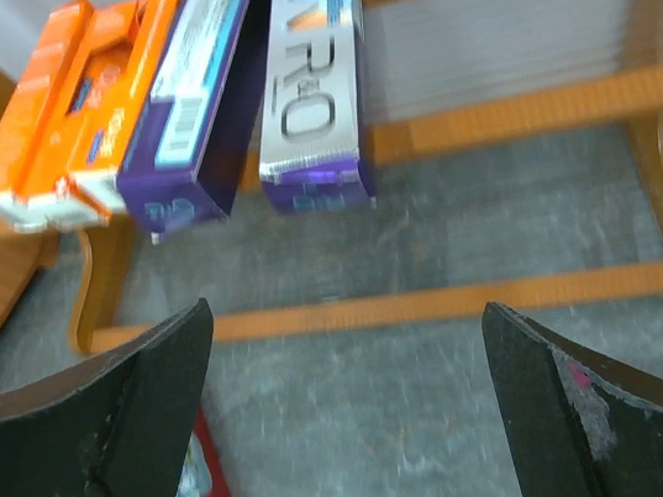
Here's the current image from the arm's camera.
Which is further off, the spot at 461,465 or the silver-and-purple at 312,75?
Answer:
Of the spot at 461,465 and the silver-and-purple at 312,75, the one farther from the camera is the spot at 461,465.
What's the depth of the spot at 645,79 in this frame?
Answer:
From the lens, the spot at 645,79 is about 8.4 inches away.
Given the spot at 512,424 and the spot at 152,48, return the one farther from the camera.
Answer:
Given the spot at 512,424 and the spot at 152,48, the farther one from the lens is the spot at 152,48.
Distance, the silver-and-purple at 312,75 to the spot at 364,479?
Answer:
Straight-line distance, the silver-and-purple at 312,75 to the spot at 364,479: 10.3 inches.
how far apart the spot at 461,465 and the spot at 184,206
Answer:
Measured point to point, the spot at 461,465 and the spot at 184,206 are 9.4 inches apart.
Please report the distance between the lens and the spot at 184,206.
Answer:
Measured from the camera, the spot at 184,206 is 9.4 inches away.
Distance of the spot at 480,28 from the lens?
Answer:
From the look of it, the spot at 480,28 is 14.2 inches from the camera.
